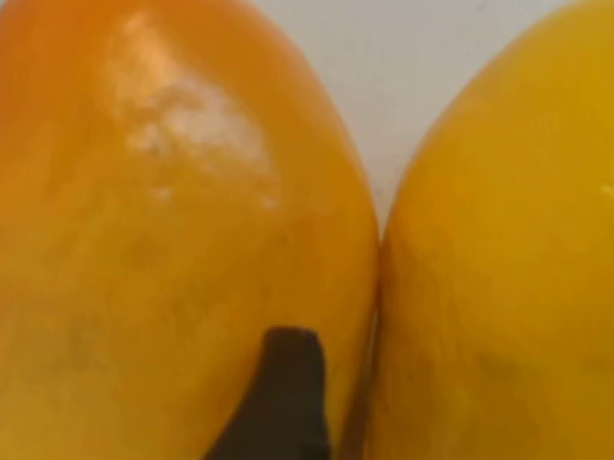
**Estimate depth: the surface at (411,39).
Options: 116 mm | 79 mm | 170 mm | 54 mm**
170 mm

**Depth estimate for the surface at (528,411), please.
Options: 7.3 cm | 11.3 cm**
11.3 cm

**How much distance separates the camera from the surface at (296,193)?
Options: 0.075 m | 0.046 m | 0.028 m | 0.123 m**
0.123 m

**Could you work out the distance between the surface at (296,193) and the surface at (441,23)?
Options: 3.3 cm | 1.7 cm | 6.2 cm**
6.2 cm

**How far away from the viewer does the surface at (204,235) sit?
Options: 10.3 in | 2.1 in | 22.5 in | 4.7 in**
4.7 in

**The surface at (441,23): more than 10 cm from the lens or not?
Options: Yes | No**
Yes

